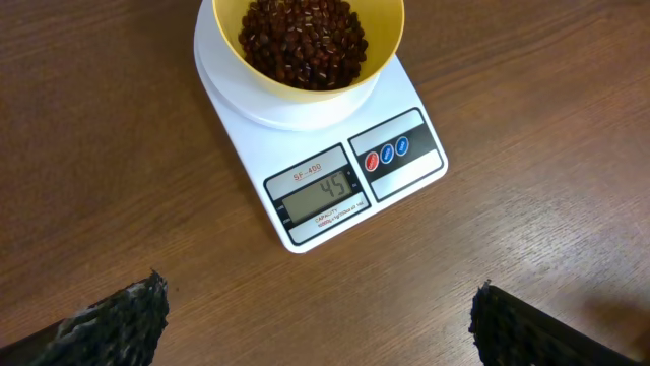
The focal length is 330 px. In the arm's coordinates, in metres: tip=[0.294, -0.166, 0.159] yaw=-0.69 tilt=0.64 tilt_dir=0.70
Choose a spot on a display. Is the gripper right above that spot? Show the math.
Display: pixel (323, 193)
Where the gripper would land: (294, 263)
Offset right in the image ≈ 0.021 m
Offset up in the image ≈ 0.053 m
Image right, in the arm's axes = (cos(yaw), sin(yaw)) = (cos(-0.69), sin(-0.69)) = (0.771, -0.637)
Image up, in the arm's axes = (-sin(yaw), cos(yaw)) = (0.637, 0.771)
Move = offset right × image right + offset up × image up = 0.021 × (0.771, -0.637) + 0.053 × (0.637, 0.771) = (0.050, 0.027) m
New position = tip + move = (0.294, -0.166) + (0.050, 0.027) = (0.344, -0.139) m
Distance to move = √(0.050² + 0.027²) = 0.057 m
Lined up (within 0.02 m)? 0.057 ≥ 0.02, so no
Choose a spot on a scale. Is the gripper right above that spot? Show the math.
Scale: pixel (406, 153)
Where the gripper would land: (294, 263)
Offset right in the image ≈ 0.088 m
Offset up in the image ≈ 0.088 m
Image right, in the arm's axes = (cos(yaw), sin(yaw)) = (cos(-0.69), sin(-0.69)) = (0.771, -0.637)
Image up, in the arm's axes = (-sin(yaw), cos(yaw)) = (0.637, 0.771)
Move = offset right × image right + offset up × image up = 0.088 × (0.771, -0.637) + 0.088 × (0.637, 0.771) = (0.124, 0.012) m
New position = tip + move = (0.294, -0.166) + (0.124, 0.012) = (0.418, -0.154) m
Distance to move = √(0.124² + 0.012²) = 0.125 m
Lined up (within 0.02 m)? 0.125 ≥ 0.02, so no
